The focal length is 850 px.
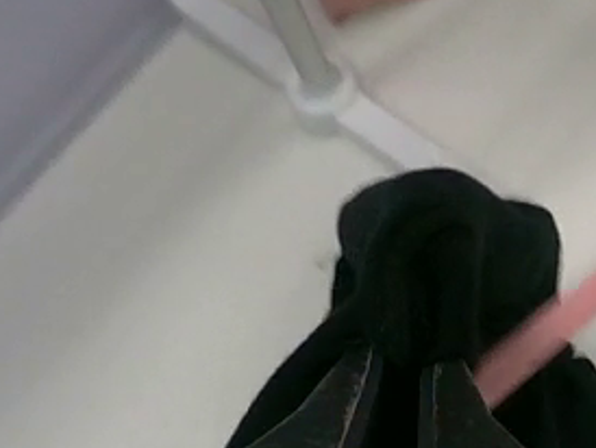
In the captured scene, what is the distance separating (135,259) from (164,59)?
0.186 meters

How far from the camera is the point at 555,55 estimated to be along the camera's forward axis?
64.8 cm

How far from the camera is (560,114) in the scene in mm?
628

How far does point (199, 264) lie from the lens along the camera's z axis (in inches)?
26.79

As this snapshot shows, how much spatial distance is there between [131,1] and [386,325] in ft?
2.209

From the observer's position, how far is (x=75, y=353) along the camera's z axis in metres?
0.687

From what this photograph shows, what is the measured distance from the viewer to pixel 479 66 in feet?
2.185

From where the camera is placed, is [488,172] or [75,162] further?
[75,162]

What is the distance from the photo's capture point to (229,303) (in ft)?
2.161

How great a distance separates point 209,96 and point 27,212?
0.181 meters

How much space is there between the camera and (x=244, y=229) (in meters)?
0.679

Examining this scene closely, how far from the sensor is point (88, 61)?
2.526 feet

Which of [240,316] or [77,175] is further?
[77,175]

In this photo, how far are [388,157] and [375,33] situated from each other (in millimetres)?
127

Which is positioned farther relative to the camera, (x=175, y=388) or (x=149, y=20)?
(x=149, y=20)

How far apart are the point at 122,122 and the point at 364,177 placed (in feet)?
0.747

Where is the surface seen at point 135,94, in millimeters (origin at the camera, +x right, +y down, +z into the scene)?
(-136, -111, 769)

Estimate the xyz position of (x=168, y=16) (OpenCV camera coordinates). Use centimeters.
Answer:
(-11.1, -18.2, 78.4)

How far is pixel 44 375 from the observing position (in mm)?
688

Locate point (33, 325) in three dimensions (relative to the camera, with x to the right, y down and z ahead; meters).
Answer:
(-0.207, 0.081, 0.709)

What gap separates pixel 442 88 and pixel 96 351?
338 mm
